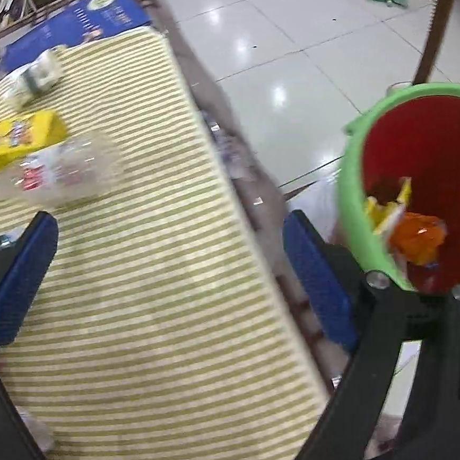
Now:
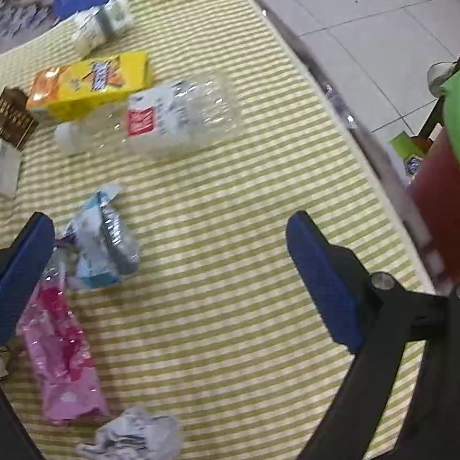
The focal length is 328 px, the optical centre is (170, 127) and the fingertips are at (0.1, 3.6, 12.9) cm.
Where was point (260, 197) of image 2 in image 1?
[134, 245]
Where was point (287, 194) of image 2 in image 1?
[159, 243]
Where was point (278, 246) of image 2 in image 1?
[143, 291]
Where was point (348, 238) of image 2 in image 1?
[211, 289]
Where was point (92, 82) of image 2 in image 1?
[10, 139]
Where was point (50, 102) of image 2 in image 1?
out of view
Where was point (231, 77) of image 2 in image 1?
[130, 130]
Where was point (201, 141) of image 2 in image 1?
[88, 193]
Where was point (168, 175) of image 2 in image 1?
[65, 221]
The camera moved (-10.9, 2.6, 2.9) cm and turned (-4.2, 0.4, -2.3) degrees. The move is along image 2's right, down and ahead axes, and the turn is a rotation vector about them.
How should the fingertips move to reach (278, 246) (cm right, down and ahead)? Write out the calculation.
Same point in image 1: (143, 291)
Lens distortion: too large to triangulate
Estimated depth ≈ 22.3 cm
Right of the camera ≈ 8.0 cm
Down from the camera ≈ 8.9 cm
Offset = (right, down, depth) - fingertips = (8.0, 8.9, 22.3) - (0.1, 3.6, 12.9) = (7.9, 5.3, 9.4) cm
If I closed now, would that point be between the fingertips? no
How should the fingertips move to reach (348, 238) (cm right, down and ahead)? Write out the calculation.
Same point in image 1: (211, 289)
Lens distortion: too large to triangulate
Estimated depth ≈ 21.1 cm
Right of the camera ≈ 13.5 cm
Down from the camera ≈ 8.4 cm
Offset = (right, down, depth) - fingertips = (13.5, 8.4, 21.1) - (0.1, 3.6, 12.9) = (13.4, 4.8, 8.2) cm
If I closed now, would that point be between the fingertips? no
